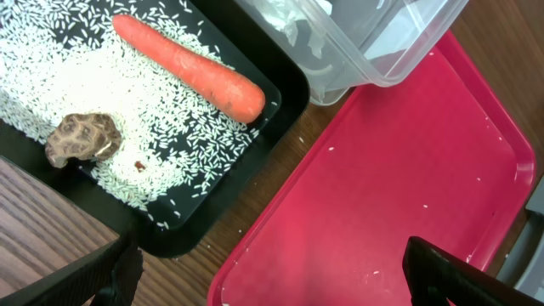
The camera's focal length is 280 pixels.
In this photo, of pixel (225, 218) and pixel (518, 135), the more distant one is pixel (518, 135).
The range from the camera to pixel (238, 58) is 10.0 inches.
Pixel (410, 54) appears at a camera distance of 7.8 inches.
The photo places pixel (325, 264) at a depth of 11.5 inches.
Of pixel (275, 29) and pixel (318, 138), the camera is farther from pixel (318, 138).
